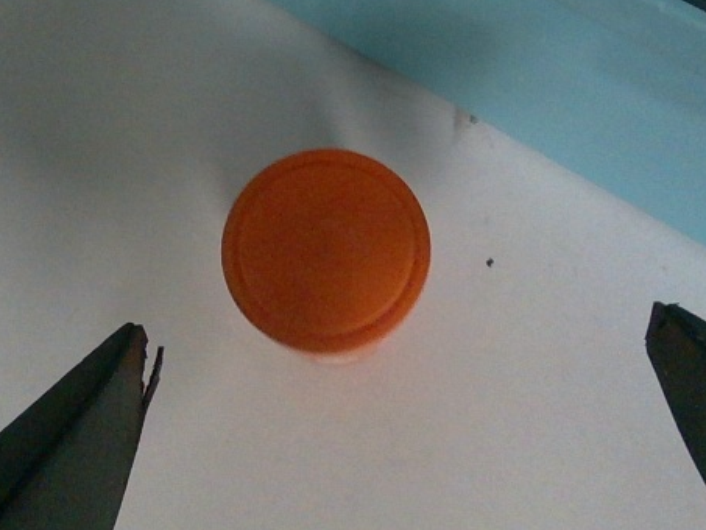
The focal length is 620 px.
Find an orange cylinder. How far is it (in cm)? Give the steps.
Position in the image: (326, 248)
Edges: (252, 324), (399, 178)
Size in pixels = √((399 − 252)² + (324 − 178)²) = 207 px
Real size ≈ 4.8 cm
Distance from the camera = focal length × real size ÷ size in pixels = 620 × 4.8 ÷ 207 = 14.4 cm
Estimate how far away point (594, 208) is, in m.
0.227
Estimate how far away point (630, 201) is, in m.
0.214
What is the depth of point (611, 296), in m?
0.217
